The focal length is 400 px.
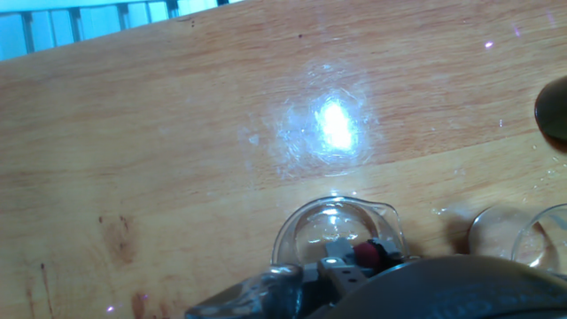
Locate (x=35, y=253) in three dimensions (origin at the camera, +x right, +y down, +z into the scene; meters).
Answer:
(-0.220, 0.080, 0.349)

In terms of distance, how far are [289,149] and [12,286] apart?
269 millimetres

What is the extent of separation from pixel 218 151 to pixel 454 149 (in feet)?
0.64

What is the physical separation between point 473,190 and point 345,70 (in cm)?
14.4

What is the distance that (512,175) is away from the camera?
0.32 meters

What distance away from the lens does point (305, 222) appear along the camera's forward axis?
334mm

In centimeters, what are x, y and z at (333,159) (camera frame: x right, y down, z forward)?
(3.7, -0.3, 33.5)

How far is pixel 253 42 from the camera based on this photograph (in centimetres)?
34.6

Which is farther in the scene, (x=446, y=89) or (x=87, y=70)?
(x=87, y=70)

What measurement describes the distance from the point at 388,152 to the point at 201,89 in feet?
0.55

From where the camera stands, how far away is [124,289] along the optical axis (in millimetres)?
342

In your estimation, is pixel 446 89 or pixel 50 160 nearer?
pixel 446 89

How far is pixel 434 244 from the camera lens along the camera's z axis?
32.6 cm

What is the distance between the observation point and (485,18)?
0.33 meters

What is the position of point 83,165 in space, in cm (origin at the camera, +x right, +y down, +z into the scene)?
(-17.9, 0.3, 35.1)

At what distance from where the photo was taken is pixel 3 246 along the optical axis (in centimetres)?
35.2

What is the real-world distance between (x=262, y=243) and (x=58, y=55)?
24.6 centimetres

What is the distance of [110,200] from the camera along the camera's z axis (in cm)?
34.7

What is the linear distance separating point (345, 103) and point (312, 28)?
0.231 feet

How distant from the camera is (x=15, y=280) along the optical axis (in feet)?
1.15
